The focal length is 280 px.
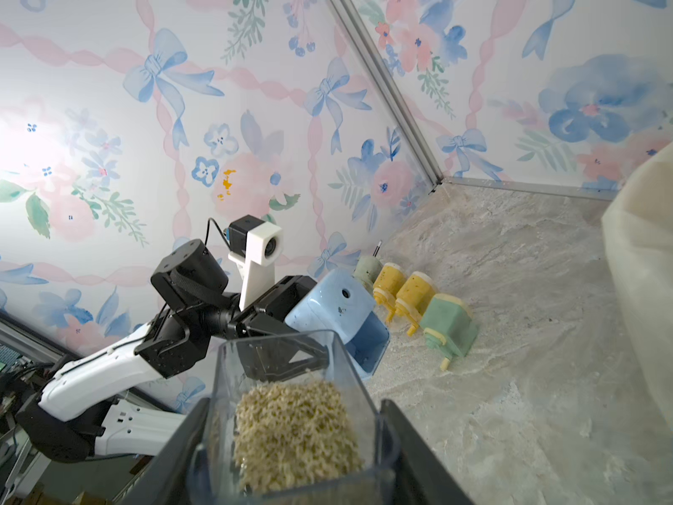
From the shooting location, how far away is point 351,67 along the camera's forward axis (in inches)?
28.41

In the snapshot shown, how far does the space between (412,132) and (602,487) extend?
73.1 cm

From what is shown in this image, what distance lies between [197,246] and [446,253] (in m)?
0.54

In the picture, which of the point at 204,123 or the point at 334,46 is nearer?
the point at 204,123

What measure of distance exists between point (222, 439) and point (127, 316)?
758 mm

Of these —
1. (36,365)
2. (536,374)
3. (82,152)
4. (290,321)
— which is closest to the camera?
(290,321)

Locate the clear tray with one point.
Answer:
(223,393)

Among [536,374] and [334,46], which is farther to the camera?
[334,46]

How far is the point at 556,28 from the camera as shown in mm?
448

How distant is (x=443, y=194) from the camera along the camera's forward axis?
32.22 inches

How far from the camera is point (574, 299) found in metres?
0.47

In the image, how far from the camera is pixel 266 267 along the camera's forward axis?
11.33 inches

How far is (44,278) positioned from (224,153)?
477mm

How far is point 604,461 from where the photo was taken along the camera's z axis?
1.128 ft

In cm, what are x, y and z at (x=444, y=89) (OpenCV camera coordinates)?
(23.4, -33.7, 65.9)

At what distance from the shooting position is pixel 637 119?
0.46m

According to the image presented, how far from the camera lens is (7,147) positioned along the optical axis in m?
0.47

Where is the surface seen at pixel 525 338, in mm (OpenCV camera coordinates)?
(282, 122, 466)
